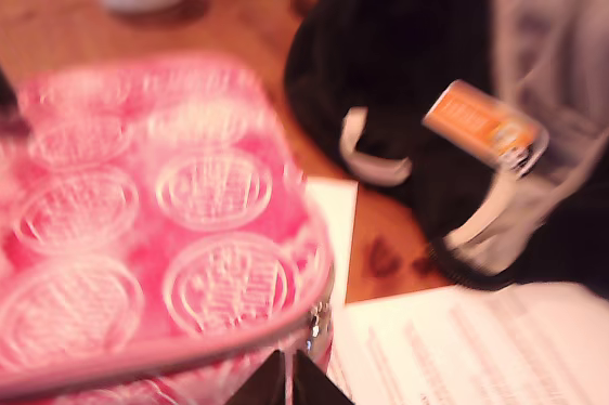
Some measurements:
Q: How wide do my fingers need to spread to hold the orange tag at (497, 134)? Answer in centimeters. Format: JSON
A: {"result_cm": 4.6}
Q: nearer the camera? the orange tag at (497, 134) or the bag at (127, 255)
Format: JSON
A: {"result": "bag"}
